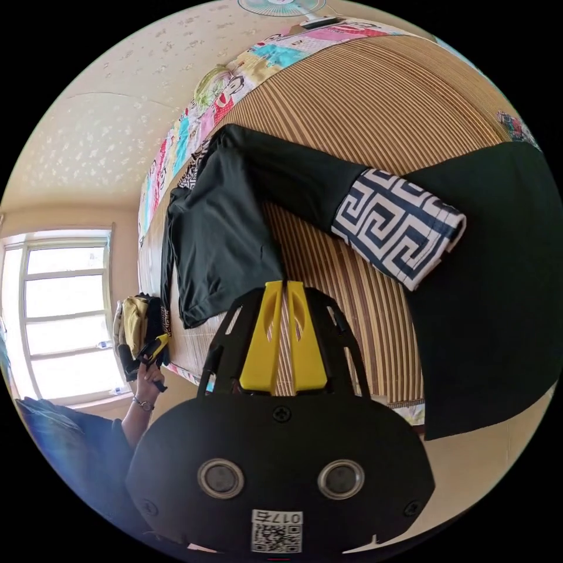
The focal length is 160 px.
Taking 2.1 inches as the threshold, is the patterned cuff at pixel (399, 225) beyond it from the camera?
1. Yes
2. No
1
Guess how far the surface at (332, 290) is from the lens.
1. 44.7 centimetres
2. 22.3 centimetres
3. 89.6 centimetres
2
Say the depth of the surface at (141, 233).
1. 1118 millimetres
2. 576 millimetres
1
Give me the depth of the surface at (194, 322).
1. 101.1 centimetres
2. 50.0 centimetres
2
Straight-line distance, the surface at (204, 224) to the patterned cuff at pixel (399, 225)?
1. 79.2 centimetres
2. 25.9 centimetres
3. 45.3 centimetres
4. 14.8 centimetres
3
